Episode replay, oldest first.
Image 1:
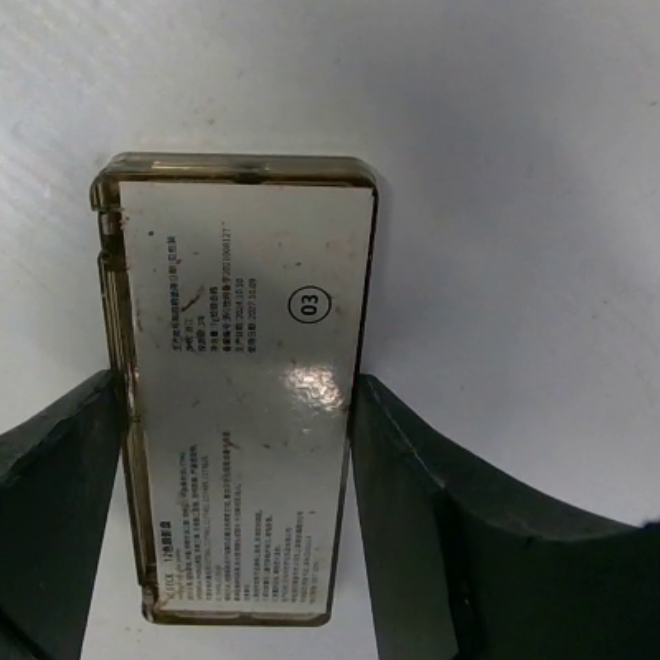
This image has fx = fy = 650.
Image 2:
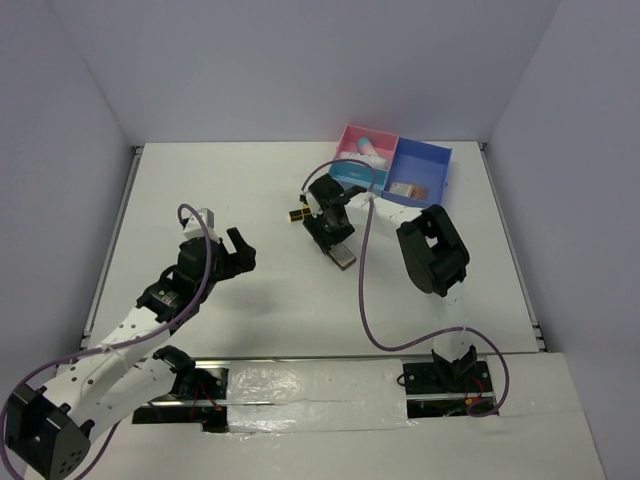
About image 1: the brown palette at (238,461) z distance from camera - 14.6 cm
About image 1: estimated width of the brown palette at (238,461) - 5.0 cm
